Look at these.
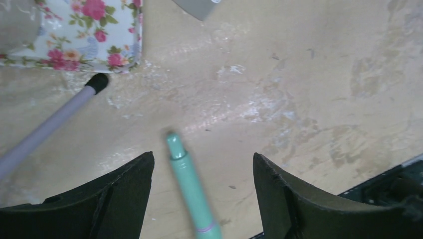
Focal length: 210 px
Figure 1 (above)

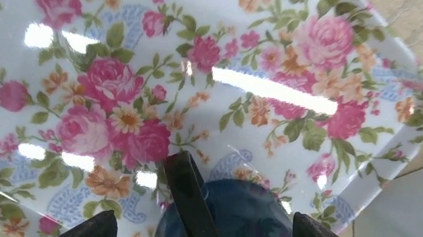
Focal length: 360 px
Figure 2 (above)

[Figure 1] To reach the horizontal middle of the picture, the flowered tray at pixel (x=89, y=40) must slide right.
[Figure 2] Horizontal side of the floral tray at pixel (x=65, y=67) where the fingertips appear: right
